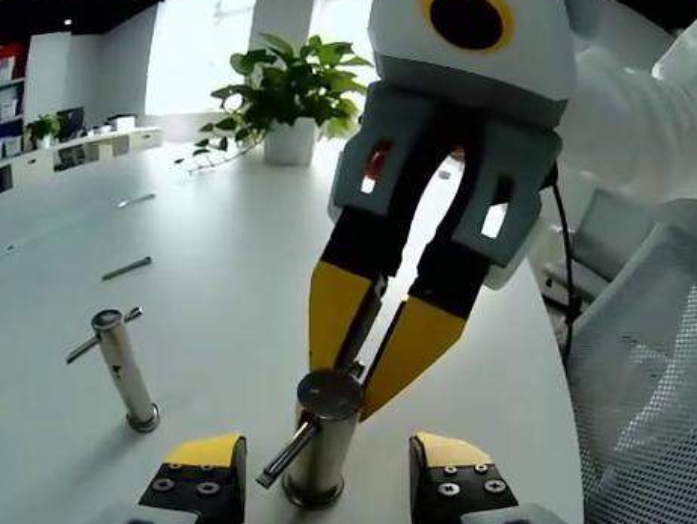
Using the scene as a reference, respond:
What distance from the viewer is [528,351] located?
23.2 centimetres

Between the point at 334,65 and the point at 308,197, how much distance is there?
0.45 m

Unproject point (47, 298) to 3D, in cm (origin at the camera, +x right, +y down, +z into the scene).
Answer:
(-24.9, 2.1, 17.6)

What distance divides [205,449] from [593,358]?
0.29 m

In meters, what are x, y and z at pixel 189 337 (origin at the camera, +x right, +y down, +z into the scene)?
(-0.101, 0.046, 0.181)

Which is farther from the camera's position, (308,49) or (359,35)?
(359,35)

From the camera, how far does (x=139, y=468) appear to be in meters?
0.10

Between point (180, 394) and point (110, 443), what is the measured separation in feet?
0.16

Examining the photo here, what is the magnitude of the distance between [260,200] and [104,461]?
42.1cm

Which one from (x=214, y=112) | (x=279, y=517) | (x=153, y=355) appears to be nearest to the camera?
(x=279, y=517)

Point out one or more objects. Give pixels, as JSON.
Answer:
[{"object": "thin silvery wire cotter pin", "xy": [282, 461]}]

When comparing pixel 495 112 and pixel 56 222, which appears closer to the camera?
pixel 495 112

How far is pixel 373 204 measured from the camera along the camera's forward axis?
0.365ft

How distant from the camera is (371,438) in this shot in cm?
14.1

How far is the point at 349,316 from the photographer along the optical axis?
10.2cm

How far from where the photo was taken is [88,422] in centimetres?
10.5

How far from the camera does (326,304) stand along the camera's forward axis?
0.10m

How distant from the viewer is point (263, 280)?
0.853 ft
